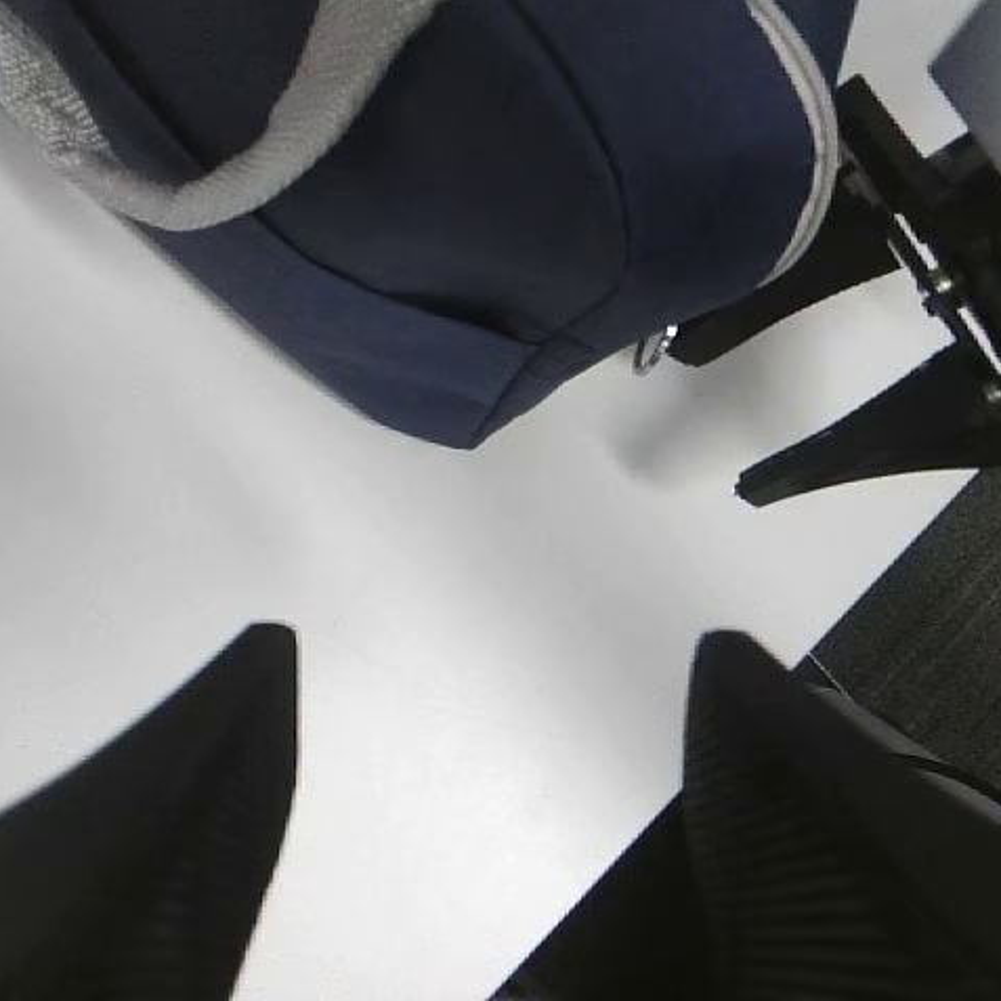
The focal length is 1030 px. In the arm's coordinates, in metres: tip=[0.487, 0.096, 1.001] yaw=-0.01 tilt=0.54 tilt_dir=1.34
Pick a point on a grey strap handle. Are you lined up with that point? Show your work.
Grey strap handle: pixel (30, 72)
Where the gripper would land: (418, 686)
Gap right in the image ~ -0.094 m
Gap up in the image ~ 0.142 m
Image right, in the arm's axes = (cos(yaw), sin(yaw)) = (cos(-0.01), sin(-0.01)) = (1.000, -0.010)
Image up, in the arm's axes = (-sin(yaw), cos(yaw)) = (0.010, 1.000)
Move = gap right * image right + gap up * image up = -0.094 * (1.000, -0.010) + 0.142 * (0.010, 1.000) = (-0.093, 0.143) m
Target = tip + move = (0.487, 0.096) + (-0.093, 0.143) = (0.394, 0.239) m
Length of the move = sqrt((-0.093)**2 + 0.143**2) = 0.171 m
Lined up (within 0.02 m)? 0.171 >= 0.02, so no
